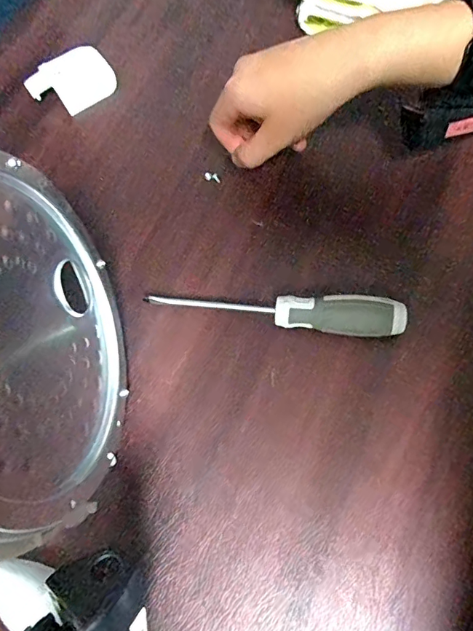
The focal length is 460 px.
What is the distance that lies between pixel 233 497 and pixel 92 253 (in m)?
0.185

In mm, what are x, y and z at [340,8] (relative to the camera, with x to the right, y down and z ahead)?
(102, -301, 451)

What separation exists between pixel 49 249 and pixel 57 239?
0.012 metres

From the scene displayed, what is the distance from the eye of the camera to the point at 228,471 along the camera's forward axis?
30.1 centimetres

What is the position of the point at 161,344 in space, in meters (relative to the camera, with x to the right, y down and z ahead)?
(-0.056, 0.021, 0.343)

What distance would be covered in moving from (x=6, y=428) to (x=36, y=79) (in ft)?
1.281

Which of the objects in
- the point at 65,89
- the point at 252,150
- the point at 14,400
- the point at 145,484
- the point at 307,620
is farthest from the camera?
the point at 65,89

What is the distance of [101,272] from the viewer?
1.037 feet

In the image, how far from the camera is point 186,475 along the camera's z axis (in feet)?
0.987

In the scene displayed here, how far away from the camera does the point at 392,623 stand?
259 millimetres

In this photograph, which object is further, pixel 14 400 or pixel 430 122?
pixel 430 122

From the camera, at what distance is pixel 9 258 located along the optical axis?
234 millimetres

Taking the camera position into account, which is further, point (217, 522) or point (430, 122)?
point (430, 122)

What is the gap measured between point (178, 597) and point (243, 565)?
43 mm

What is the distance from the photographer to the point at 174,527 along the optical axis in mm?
291

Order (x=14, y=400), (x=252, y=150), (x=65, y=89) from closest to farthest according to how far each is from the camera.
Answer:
(x=14, y=400) → (x=252, y=150) → (x=65, y=89)

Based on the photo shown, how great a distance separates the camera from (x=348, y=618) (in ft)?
0.865

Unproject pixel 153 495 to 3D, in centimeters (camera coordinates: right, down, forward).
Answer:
(-5.4, 11.6, 29.7)

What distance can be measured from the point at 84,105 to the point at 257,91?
0.710 feet

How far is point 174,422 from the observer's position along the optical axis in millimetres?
317

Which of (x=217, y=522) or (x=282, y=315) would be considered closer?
(x=217, y=522)

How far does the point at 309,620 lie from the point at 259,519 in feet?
0.198

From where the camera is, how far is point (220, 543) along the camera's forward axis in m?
0.285
